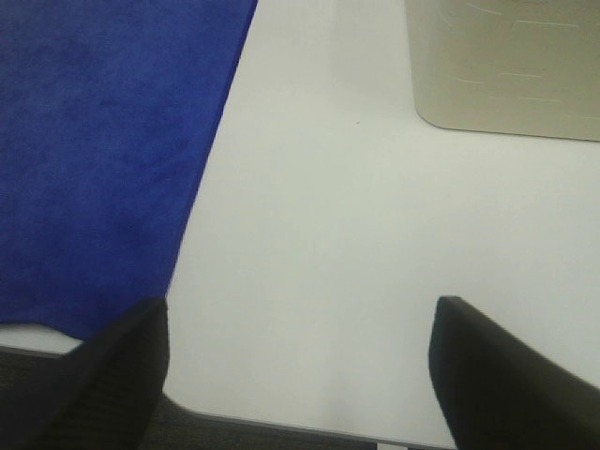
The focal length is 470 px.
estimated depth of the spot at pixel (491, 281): 15 in
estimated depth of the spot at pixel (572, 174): 17 in
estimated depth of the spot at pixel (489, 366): 4 in
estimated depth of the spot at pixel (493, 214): 16 in
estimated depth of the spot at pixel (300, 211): 16 in
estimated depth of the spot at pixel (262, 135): 18 in
